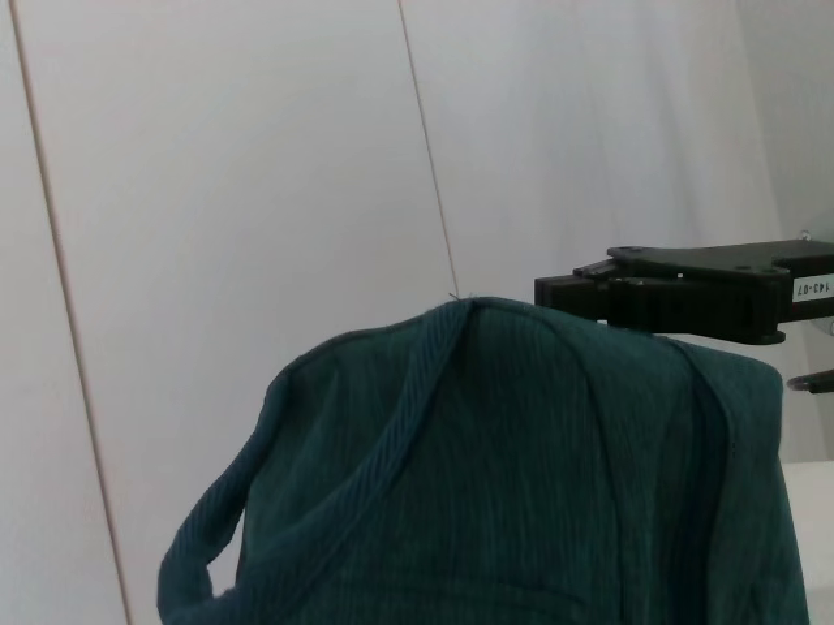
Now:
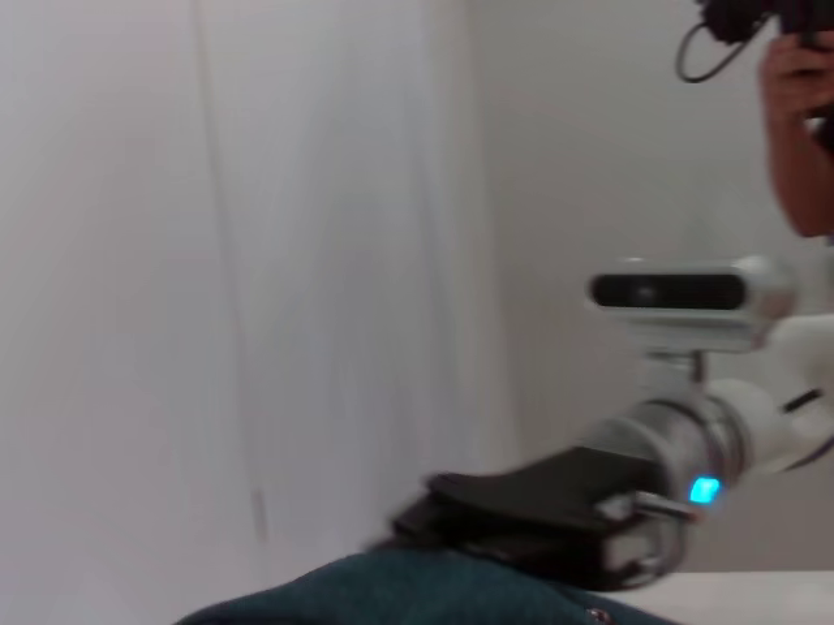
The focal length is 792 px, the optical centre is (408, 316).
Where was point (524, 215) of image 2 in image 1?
[780, 98]
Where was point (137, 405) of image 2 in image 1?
[337, 292]
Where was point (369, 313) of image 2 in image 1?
[579, 210]
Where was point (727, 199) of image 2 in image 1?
out of view
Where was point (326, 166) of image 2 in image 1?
[516, 66]
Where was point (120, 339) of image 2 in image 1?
[315, 235]
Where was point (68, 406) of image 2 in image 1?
[274, 291]
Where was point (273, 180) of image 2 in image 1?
[456, 85]
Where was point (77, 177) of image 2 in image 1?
[262, 97]
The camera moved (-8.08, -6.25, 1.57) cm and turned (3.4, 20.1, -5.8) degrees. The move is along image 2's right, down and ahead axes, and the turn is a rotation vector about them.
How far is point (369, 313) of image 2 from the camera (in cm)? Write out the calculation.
In image 1: (579, 210)
Lens distortion: small
Corrected for the turn = (579, 210) rotated by (-3.4, -20.1, 5.8) degrees = (305, 263)
Parallax in x = 305 - 369 = -64 px
Pixels from centre = 305 - 408 = -103 px
Depth = (focal length * move right - pixels from centre * move ahead) / parallax = (792 * (-8.08) - (-103) * 1.57) / (-64) = (-6399.36 - (-161.71)) / (-64) = -6237.65 / (-64) = 97.5 cm
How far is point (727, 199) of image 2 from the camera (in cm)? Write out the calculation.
In image 1: out of view, so can't triangulate
Depth by eye ~ 162.9 cm
